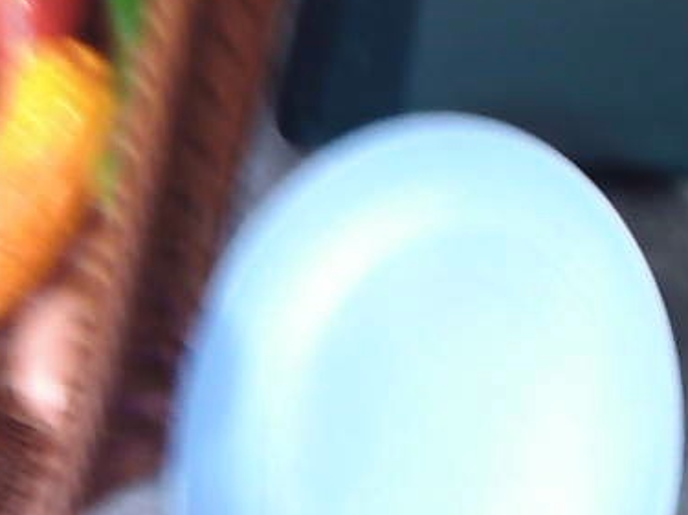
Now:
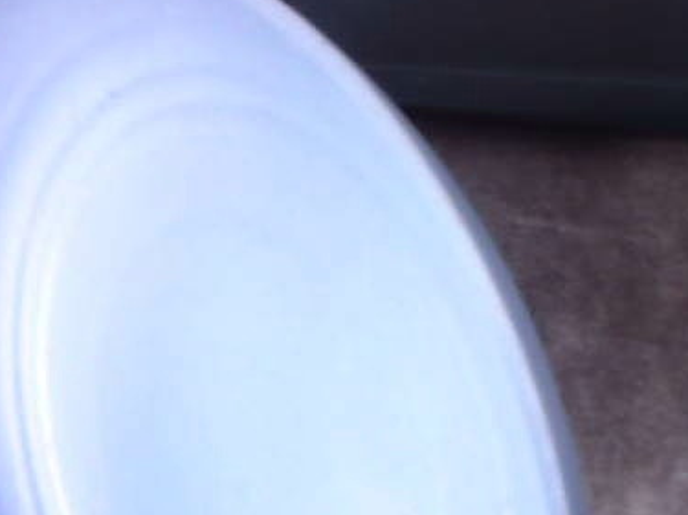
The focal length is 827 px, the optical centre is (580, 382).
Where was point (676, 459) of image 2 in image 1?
out of view
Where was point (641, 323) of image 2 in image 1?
out of view
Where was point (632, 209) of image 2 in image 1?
out of view
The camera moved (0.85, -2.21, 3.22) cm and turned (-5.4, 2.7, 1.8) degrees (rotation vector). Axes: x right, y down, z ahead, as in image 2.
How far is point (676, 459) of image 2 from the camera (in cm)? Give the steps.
Same point in image 1: out of view, so can't triangulate
Depth ≈ 18.9 cm
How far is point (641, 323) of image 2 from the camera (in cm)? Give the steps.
Same point in image 1: out of view, so can't triangulate
Depth ≈ 19.4 cm
